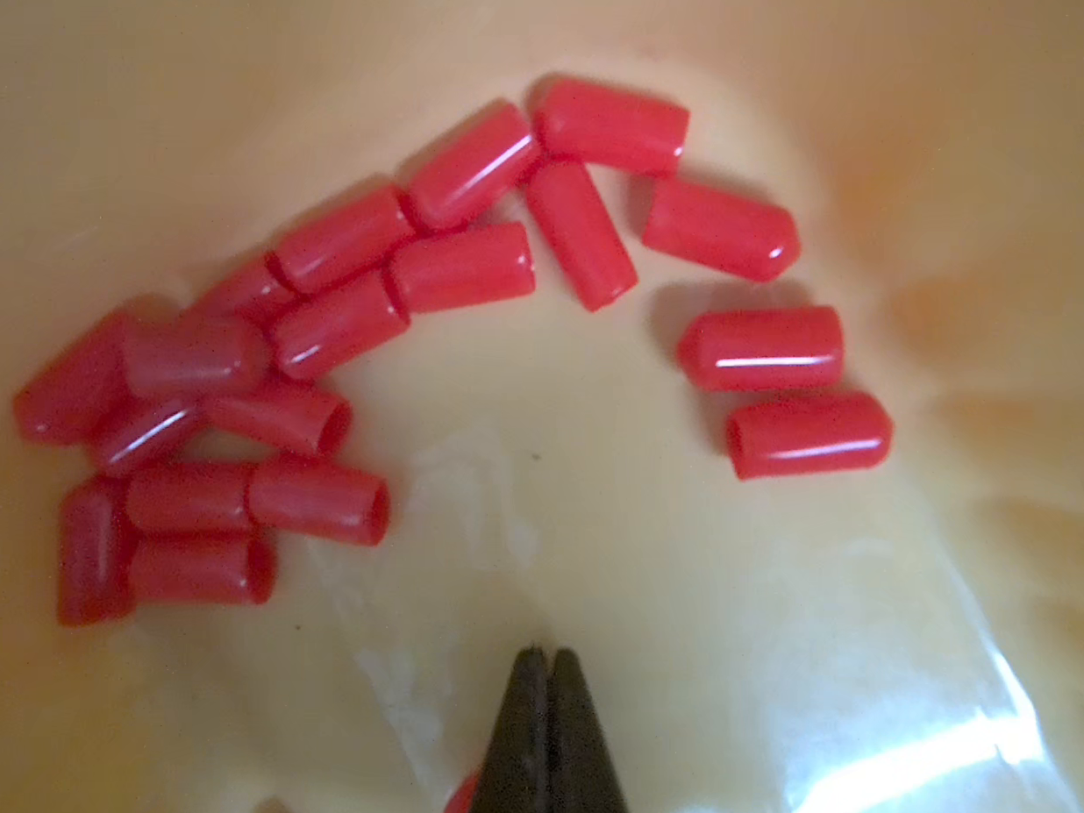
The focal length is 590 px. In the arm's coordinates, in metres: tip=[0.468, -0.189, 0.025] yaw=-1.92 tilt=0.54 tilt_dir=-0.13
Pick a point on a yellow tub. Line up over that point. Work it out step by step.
Yellow tub: pixel (1027, 659)
Where the gripper would land: (555, 673)
Gap right in the image ≈ 0.072 m
Gap up in the image ≈ 0.007 m
Image right, in the arm's axes = (cos(yaw), sin(yaw)) = (cos(-1.92), sin(-1.92)) = (-0.342, -0.940)
Image up, in the arm's axes = (-sin(yaw), cos(yaw)) = (0.940, -0.342)
Move = gap right × image right + gap up × image up = 0.072 × (-0.342, -0.940) + 0.007 × (0.940, -0.342) = (-0.018, -0.070) m
Goal = tip + move = (0.468, -0.189) + (-0.018, -0.070) = (0.450, -0.259) m
Distance to move = √((-0.018)² + (-0.070)²) = 0.072 m
Lined up to begin with (within 0.02 m)? 0.072 ≥ 0.02, so no
